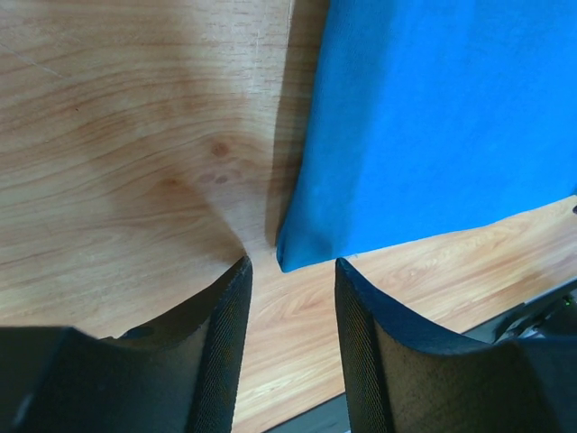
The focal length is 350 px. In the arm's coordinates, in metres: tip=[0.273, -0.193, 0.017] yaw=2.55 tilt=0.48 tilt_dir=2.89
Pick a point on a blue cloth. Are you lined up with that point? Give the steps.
Blue cloth: pixel (444, 121)
Going straight down, the gripper lands at: (290, 265)
Offset right in the picture ≈ 0.069 m
Offset up in the picture ≈ 0.052 m
Picture right, in the arm's axes = (cos(yaw), sin(yaw)) = (cos(2.55), sin(2.55)) = (-0.830, 0.558)
Picture up, in the arm's axes = (-sin(yaw), cos(yaw)) = (-0.558, -0.830)
Move = offset right × picture right + offset up × picture up = 0.069 × (-0.830, 0.558) + 0.052 × (-0.558, -0.830) = (-0.086, -0.005) m
Goal = tip + move = (0.273, -0.193) + (-0.086, -0.005) = (0.187, -0.198) m
Length of the move = √((-0.086)² + (-0.005)²) = 0.086 m
Lined up (within 0.02 m)? 0.086 ≥ 0.02, so no
